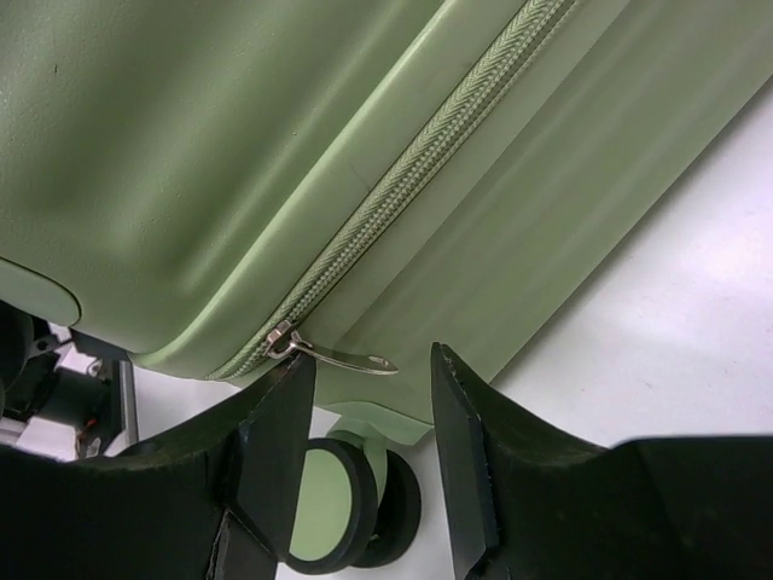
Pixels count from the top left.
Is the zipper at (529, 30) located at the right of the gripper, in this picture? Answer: Yes
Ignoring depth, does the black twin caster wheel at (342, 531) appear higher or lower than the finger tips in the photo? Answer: Lower
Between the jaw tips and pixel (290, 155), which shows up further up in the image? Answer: Pixel (290, 155)
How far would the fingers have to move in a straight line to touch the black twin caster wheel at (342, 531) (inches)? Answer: 3.4 inches
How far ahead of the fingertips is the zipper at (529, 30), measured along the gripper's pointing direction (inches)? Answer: 1.8 inches
